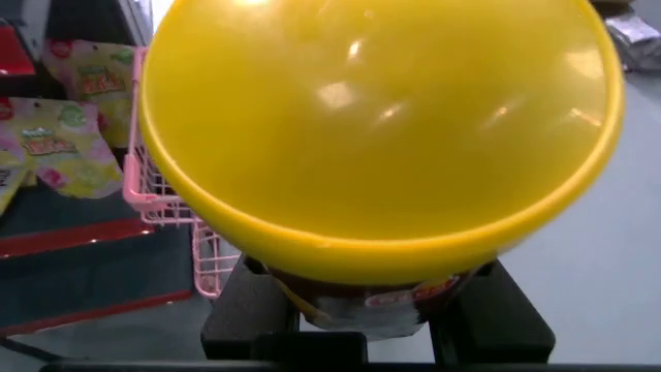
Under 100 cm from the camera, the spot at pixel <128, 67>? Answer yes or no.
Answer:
Yes
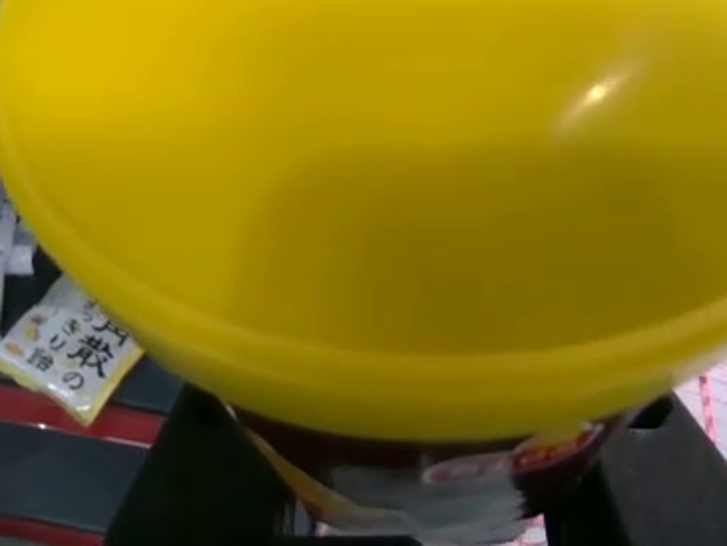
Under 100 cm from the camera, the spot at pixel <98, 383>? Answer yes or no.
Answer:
Yes
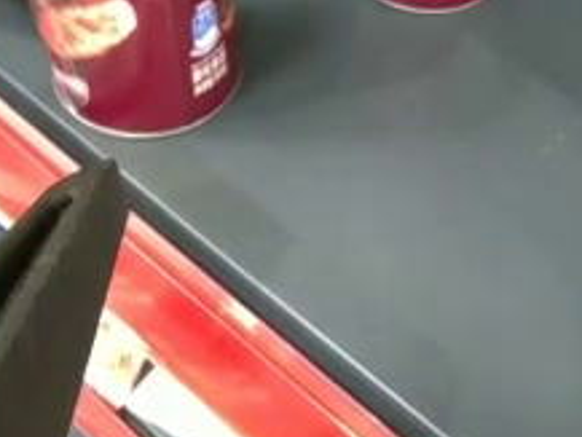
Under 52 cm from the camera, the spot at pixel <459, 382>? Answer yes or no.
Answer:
Yes
